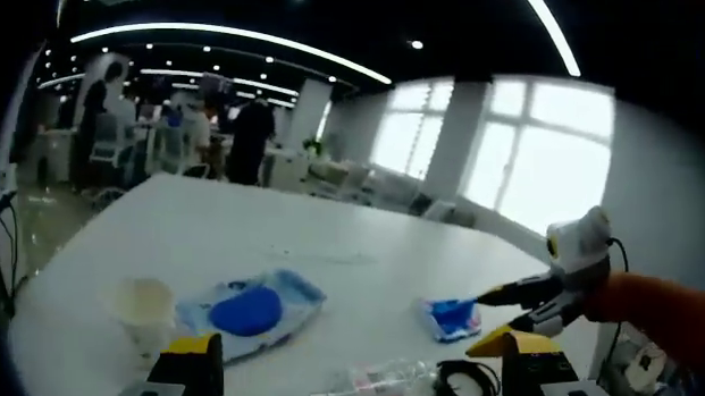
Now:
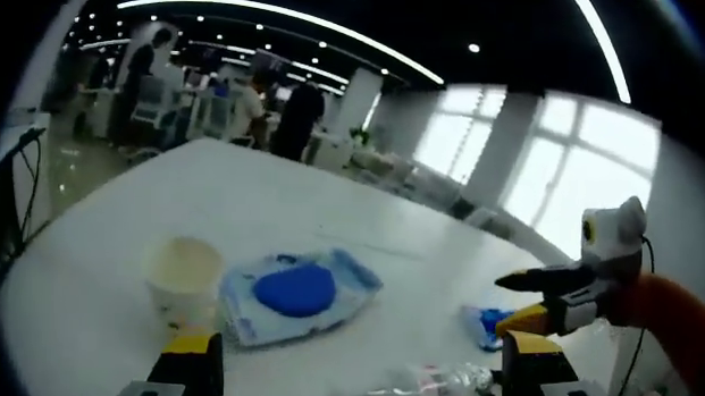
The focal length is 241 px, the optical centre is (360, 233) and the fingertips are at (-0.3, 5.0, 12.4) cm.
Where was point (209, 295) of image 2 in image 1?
[168, 326]
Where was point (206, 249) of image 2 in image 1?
[161, 287]
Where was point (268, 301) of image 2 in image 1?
[222, 325]
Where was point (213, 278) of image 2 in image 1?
[168, 312]
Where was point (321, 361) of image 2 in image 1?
[272, 372]
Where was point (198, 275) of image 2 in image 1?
[154, 310]
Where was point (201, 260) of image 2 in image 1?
[158, 297]
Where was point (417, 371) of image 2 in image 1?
[353, 372]
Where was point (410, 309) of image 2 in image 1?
[360, 313]
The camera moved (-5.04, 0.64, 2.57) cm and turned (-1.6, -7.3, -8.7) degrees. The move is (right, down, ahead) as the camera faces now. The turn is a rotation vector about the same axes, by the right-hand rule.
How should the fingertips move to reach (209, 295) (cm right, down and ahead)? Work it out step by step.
In image 1: (168, 326)
Lens distortion: too large to triangulate
Depth by eye ~ 15.1 cm
Right of the camera ~ -11.3 cm
Down from the camera ~ 4.7 cm
From the fingertips = (right, down, depth) - fingertips = (-11.3, 4.7, 15.1) - (-0.3, 5.0, 12.4) = (-11.0, -0.3, 2.7) cm
Between the fingers? no
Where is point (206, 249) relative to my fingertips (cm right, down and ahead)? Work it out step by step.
In image 1: (161, 287)
Lens distortion: too large to triangulate
Depth by eye ~ 16.9 cm
Right of the camera ~ -12.7 cm
Down from the camera ~ 1.3 cm
From the fingertips = (right, down, depth) - fingertips = (-12.7, 1.3, 16.9) - (-0.3, 5.0, 12.4) = (-12.4, -3.7, 4.5) cm
Between the fingers? no
